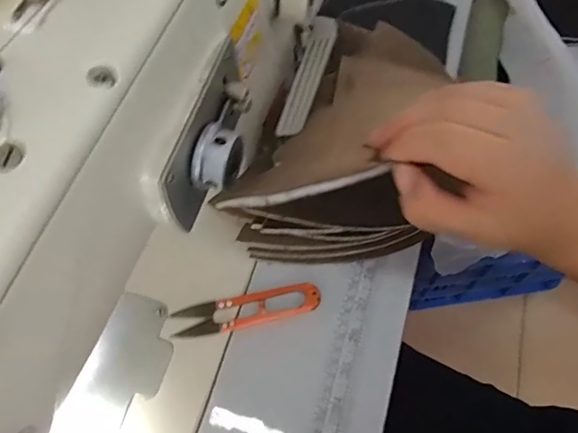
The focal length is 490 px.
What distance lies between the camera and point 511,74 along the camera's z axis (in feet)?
1.714

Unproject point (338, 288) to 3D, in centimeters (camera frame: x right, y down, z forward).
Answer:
(4.0, 5.7, 38.7)

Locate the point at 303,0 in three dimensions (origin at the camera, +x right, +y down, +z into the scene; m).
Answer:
(0.010, -0.146, 0.329)

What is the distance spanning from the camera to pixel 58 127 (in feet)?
0.605

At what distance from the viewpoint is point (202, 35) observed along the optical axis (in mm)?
258

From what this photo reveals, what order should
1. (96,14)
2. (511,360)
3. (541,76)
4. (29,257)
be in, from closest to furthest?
(29,257) < (96,14) < (541,76) < (511,360)

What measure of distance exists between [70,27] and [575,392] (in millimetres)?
1209

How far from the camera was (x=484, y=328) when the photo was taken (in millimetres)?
1144

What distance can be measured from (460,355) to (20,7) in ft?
3.874

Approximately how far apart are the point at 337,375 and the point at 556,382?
3.108 ft

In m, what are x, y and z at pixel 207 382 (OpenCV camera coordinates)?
(-0.060, 0.122, 0.358)

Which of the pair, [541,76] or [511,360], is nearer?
[541,76]

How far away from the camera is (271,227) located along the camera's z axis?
368 mm

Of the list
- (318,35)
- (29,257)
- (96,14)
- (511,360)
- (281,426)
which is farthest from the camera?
(511,360)

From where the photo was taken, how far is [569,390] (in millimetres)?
1066

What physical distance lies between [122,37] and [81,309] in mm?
119

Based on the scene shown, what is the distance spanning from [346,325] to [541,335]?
896 millimetres

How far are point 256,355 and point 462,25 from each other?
1.220 feet

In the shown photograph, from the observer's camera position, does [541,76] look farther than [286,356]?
Yes

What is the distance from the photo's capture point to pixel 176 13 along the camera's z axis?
22.0 centimetres

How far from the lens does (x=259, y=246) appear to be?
0.388m

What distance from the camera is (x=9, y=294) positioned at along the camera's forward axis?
0.169 m

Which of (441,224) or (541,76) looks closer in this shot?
(441,224)
